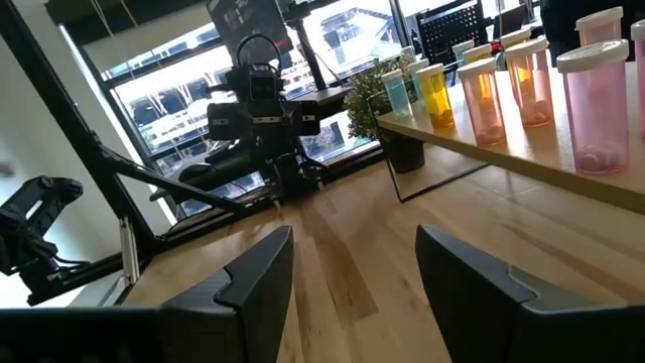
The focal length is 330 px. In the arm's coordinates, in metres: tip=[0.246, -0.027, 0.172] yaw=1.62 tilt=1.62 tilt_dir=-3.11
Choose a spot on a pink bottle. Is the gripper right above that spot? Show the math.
Pink bottle: at (599, 25)
Spot straight below the gripper: below the image
Offset right in the image ≈ 0.206 m
Offset up in the image ≈ 0.163 m
Image right, in the arm's axes = (cos(yaw), sin(yaw)) = (cos(1.62), sin(1.62)) = (-0.049, 0.999)
Image up, in the arm's axes = (-sin(yaw), cos(yaw)) = (-0.999, -0.049)
Move = offset right × image right + offset up × image up = 0.206 × (-0.049, 0.999) + 0.163 × (-0.999, -0.049) = (-0.173, 0.198) m
New position = tip + move = (0.246, -0.027) + (-0.173, 0.198) = (0.073, 0.171) m
Distance to move = √((-0.173)² + 0.198²) = 0.263 m
Lined up (within 0.02 m)? 0.263 ≥ 0.02, so no
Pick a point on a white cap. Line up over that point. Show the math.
White cap: at (597, 54)
Spot straight below the gripper: below the image
Offset right in the image ≈ 0.134 m
Offset up in the image ≈ 0.071 m
Image right, in the arm's axes = (cos(yaw), sin(yaw)) = (cos(1.62), sin(1.62)) = (-0.049, 0.999)
Image up, in the arm's axes = (-sin(yaw), cos(yaw)) = (-0.999, -0.049)
Move = offset right × image right + offset up × image up = 0.134 × (-0.049, 0.999) + 0.071 × (-0.999, -0.049) = (-0.077, 0.130) m
New position = tip + move = (0.246, -0.027) + (-0.077, 0.130) = (0.169, 0.103) m
Distance to move = √((-0.077)² + 0.130²) = 0.151 m
Already lined up (within 0.02 m)? 0.151 ≥ 0.02, so no
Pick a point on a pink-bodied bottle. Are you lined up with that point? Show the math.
Pink-bodied bottle: at (476, 74)
Spot straight below the gripper: below the image
Offset right in the image ≈ 0.110 m
Offset up in the image ≈ 0.155 m
Image right, in the arm's axes = (cos(yaw), sin(yaw)) = (cos(1.62), sin(1.62)) = (-0.049, 0.999)
Image up, in the arm's axes = (-sin(yaw), cos(yaw)) = (-0.999, -0.049)
Move = offset right × image right + offset up × image up = 0.110 × (-0.049, 0.999) + 0.155 × (-0.999, -0.049) = (-0.160, 0.102) m
New position = tip + move = (0.246, -0.027) + (-0.160, 0.102) = (0.086, 0.075) m
Distance to move = √((-0.160)² + 0.102²) = 0.190 m
Lined up (within 0.02 m)? 0.190 ≥ 0.02, so no
